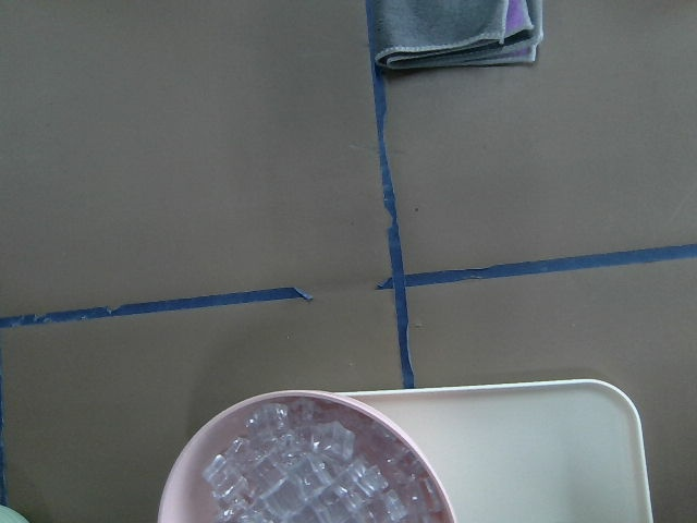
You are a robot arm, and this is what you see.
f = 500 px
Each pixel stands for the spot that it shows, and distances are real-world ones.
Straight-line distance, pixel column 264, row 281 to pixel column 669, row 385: 33.0 cm.
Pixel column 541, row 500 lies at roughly 38.5 cm from the camera.
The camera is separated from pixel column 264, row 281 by 44.2 cm.
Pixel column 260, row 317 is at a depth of 44.1 cm.
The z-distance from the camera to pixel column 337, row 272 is 43.0 cm.
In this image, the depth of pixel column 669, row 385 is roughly 37.6 cm.
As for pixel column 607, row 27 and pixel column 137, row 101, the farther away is pixel column 137, row 101.
